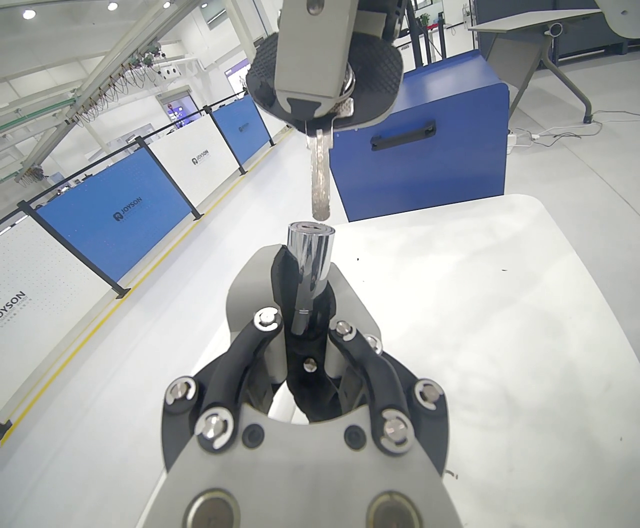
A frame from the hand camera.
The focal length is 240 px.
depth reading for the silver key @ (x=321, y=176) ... 9.3 cm
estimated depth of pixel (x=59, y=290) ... 237.3 cm
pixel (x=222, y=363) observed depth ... 7.2 cm
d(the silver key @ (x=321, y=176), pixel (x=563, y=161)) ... 223.7 cm
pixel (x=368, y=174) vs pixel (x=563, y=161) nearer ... pixel (x=368, y=174)
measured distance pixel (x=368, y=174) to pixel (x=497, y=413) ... 56.5 cm
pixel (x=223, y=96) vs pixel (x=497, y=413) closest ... pixel (x=497, y=413)
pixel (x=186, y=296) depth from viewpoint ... 202.6 cm
